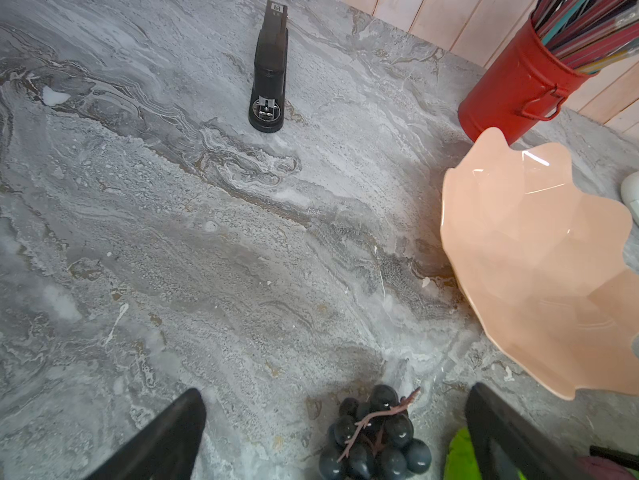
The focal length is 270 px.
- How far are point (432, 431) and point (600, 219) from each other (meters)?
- 0.288 m
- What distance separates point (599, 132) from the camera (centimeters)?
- 45.2 cm
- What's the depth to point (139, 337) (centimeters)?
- 20.8 cm
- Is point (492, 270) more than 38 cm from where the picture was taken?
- no
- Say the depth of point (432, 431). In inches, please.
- 8.9 in
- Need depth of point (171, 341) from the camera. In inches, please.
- 8.3 in
